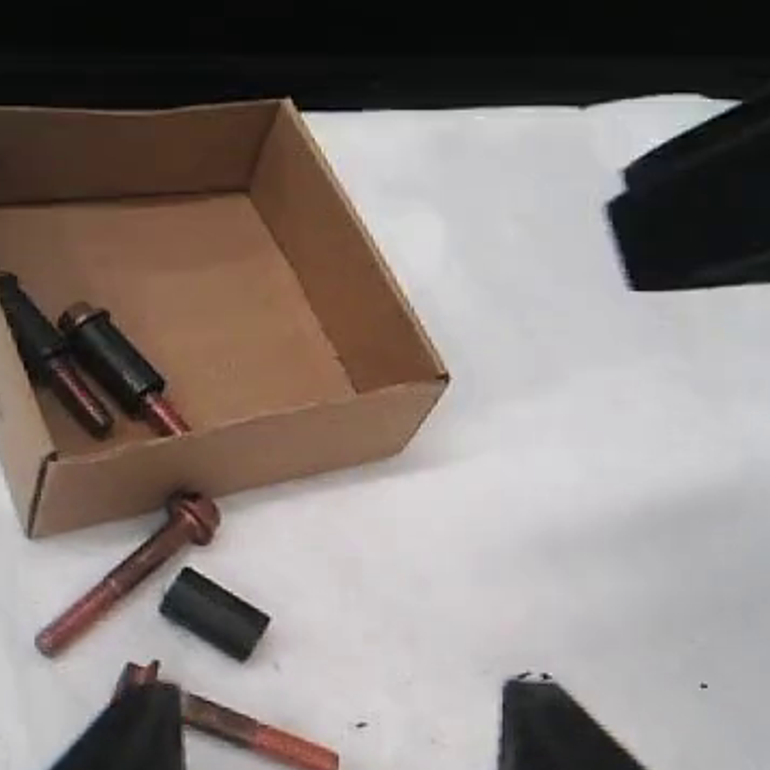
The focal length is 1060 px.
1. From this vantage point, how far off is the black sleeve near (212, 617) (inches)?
13 inches
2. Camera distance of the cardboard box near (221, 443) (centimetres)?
35 centimetres
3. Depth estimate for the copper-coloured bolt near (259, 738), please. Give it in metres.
0.33 metres
